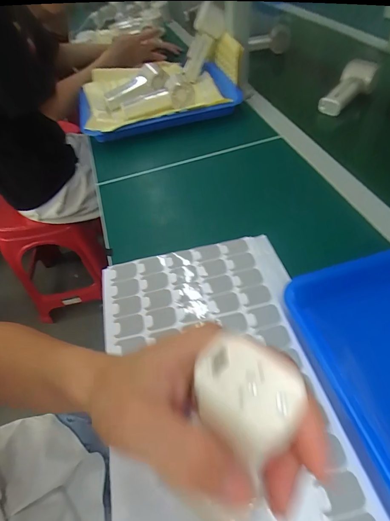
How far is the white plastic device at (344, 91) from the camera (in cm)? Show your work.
Endpoints: (371, 61), (330, 116)
Real span ~ 13.7 cm
Apparent span = sqrt((371 - 330)**2 + (116 - 61)**2) = 69 px
Focal length ~ 310 px
Distance from the camera = focal length * real span / apparent span = 310 * 13.7 / 69 = 61.6 cm
